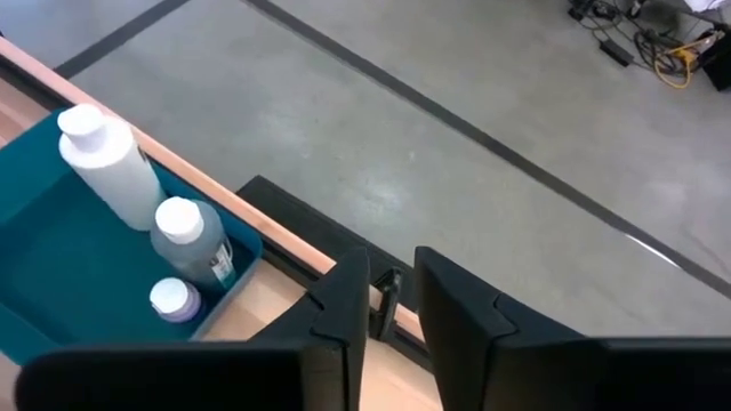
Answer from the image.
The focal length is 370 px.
<question>Determine if the end effector, advanced 5.1 inches along its pointing direction, would still be short of the white bottle seen at column 109, row 166. True or false?</question>
<answer>True</answer>
<question>How far laterally do the gripper fingers have to travel to be aligned with the white bottle seen at column 109, row 166? Answer in inches. A rough figure will do.</question>
<answer>8 left</answer>
